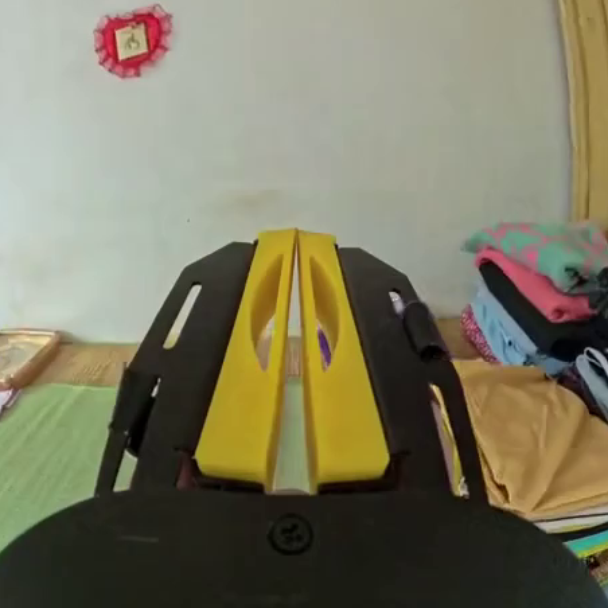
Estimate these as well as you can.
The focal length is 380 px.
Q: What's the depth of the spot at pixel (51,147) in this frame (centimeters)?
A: 119.1 centimeters
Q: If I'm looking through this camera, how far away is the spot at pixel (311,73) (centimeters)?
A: 111.2 centimeters
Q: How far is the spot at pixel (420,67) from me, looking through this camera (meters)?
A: 1.095 meters
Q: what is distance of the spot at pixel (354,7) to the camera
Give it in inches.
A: 39.8 inches
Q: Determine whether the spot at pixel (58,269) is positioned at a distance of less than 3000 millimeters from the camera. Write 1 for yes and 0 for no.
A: 1
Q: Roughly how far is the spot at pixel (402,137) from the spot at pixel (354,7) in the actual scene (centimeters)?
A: 49.6 centimeters
